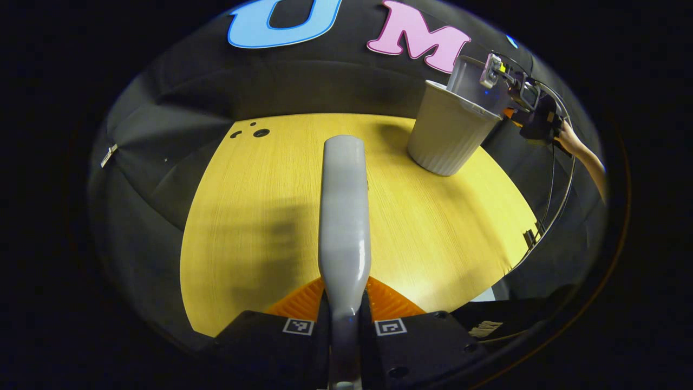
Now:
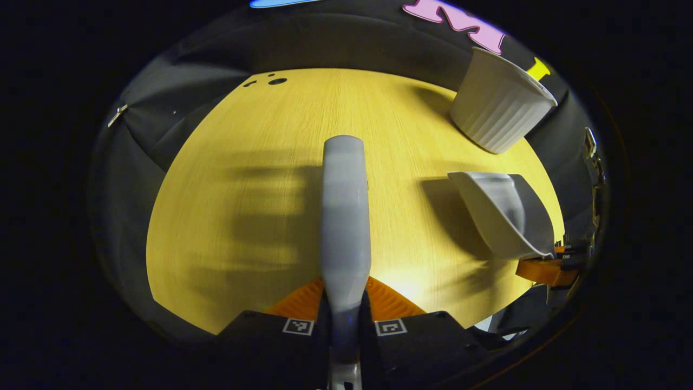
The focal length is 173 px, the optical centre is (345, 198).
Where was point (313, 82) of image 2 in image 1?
[292, 132]
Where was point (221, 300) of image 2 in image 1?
hidden
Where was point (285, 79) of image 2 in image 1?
[267, 130]
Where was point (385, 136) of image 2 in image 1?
hidden
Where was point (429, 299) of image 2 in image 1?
[410, 291]
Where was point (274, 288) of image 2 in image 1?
hidden
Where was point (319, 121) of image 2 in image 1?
[307, 174]
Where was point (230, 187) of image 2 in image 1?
[252, 233]
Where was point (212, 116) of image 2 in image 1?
[210, 166]
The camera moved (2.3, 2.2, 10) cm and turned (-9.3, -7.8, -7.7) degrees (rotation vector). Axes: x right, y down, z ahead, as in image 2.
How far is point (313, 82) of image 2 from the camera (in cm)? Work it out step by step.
In image 1: (292, 132)
Lens distortion: too large to triangulate
Depth by eye: about 34.9 cm
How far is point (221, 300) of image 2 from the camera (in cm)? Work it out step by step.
In image 1: hidden, so can't triangulate
Depth by eye: about 12.8 cm
